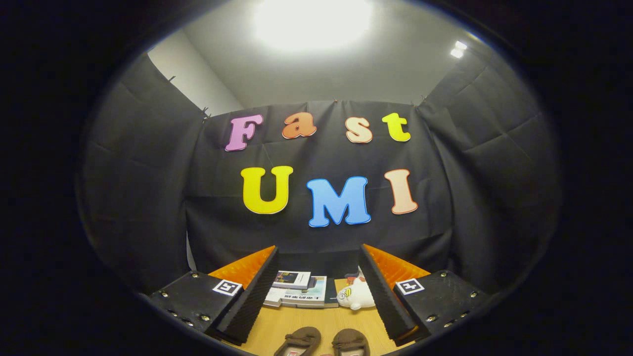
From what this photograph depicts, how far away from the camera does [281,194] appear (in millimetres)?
929

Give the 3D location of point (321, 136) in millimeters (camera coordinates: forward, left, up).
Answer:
(1014, -2, 359)

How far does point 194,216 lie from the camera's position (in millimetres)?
854

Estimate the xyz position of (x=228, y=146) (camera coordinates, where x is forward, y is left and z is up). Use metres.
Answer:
(0.996, 0.657, 0.308)

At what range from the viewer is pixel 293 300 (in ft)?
1.420

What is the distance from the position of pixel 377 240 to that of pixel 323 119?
3.126 ft

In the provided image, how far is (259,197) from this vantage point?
0.920 m

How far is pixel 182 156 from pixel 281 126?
774 mm

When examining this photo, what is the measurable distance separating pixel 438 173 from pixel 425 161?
12.4 cm

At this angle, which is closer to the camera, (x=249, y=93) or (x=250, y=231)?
(x=250, y=231)

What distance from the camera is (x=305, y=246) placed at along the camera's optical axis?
86.2cm

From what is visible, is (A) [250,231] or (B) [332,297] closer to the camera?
(B) [332,297]

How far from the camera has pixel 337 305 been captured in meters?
0.424

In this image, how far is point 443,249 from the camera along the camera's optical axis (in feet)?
2.392

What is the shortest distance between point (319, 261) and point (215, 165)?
981 mm

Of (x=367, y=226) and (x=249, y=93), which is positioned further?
(x=249, y=93)

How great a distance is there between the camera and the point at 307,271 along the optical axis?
0.818 meters

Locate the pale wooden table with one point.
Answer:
(277,326)
